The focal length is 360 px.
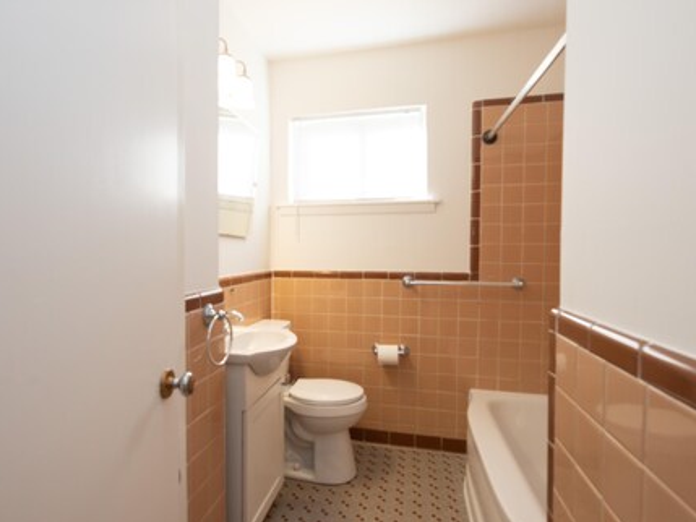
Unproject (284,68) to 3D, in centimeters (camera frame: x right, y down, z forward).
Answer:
(-43, -124, 229)

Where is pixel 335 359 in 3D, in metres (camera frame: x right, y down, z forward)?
(-0.11, 0.62, 2.26)

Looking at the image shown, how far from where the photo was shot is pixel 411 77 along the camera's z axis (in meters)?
2.22

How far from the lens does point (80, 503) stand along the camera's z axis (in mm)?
541

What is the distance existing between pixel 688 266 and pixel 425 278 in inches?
70.3

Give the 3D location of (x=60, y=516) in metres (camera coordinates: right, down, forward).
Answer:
(-0.45, 0.40, 0.51)

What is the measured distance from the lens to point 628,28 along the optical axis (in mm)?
563

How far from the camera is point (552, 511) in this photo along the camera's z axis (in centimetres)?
78

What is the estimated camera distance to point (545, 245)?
213 cm

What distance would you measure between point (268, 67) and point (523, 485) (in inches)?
98.9

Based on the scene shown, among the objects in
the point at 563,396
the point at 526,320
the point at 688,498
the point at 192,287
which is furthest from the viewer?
the point at 526,320

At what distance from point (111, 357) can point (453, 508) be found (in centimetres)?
173

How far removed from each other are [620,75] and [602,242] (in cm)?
24

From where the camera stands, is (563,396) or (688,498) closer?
(688,498)

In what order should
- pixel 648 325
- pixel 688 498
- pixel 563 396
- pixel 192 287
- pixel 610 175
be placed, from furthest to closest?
pixel 192 287 → pixel 563 396 → pixel 610 175 → pixel 648 325 → pixel 688 498

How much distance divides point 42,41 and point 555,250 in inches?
89.3

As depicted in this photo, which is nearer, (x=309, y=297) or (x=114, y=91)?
(x=114, y=91)

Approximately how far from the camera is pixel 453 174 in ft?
7.20

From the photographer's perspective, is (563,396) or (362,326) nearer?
(563,396)

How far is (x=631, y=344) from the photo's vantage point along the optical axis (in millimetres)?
514

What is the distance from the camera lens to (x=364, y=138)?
2302 mm

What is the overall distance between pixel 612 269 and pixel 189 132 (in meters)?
0.98

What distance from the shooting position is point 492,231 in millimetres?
2172
